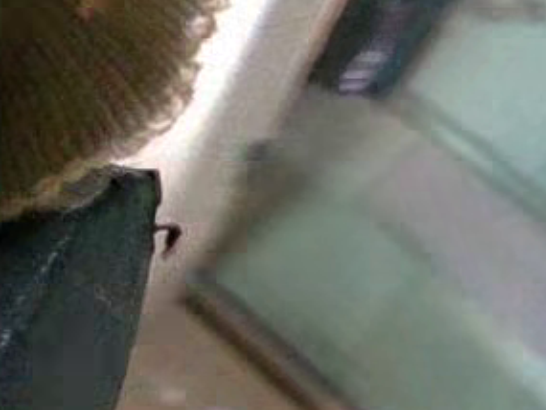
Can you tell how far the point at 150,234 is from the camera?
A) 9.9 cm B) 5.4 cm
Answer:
A
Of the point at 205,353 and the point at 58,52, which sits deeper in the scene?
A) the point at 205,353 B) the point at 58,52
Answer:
A
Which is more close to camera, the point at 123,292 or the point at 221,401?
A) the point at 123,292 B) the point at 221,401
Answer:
A
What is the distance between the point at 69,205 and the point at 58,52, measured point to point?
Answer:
1.5 cm
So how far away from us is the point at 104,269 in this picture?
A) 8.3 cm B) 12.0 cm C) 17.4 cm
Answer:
A
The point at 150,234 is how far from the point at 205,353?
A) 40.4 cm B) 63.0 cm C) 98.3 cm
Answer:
C
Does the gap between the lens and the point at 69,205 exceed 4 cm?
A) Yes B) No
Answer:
A
